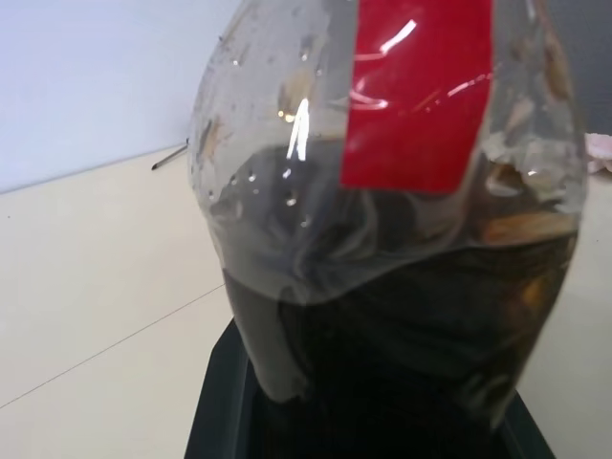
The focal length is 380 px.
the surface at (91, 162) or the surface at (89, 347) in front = The surface at (89, 347)
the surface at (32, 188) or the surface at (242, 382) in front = The surface at (242, 382)
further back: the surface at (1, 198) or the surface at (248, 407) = The surface at (1, 198)
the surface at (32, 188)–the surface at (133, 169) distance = 0.126m
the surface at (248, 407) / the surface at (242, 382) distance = 0.005m
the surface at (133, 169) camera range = 0.510m
